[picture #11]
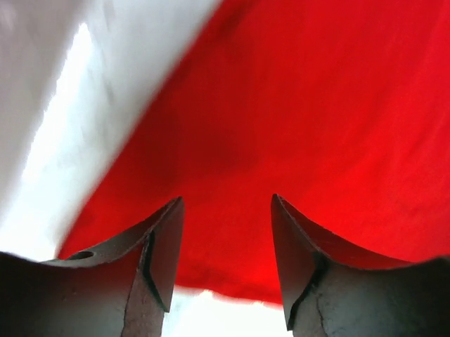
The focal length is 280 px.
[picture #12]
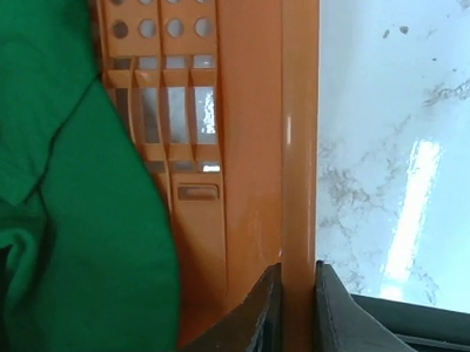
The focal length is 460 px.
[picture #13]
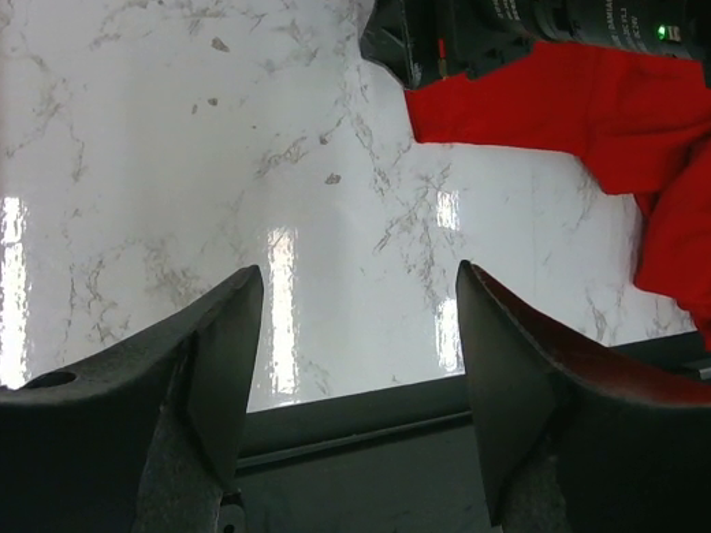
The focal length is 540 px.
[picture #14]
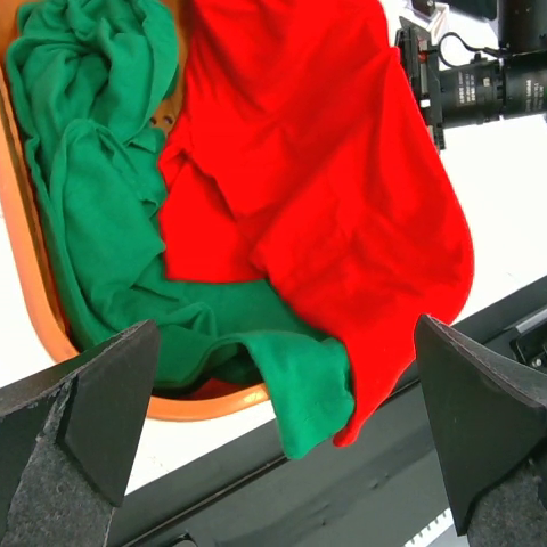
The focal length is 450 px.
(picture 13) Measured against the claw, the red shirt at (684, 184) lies right.
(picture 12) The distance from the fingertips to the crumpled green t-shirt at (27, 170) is 7.4in.
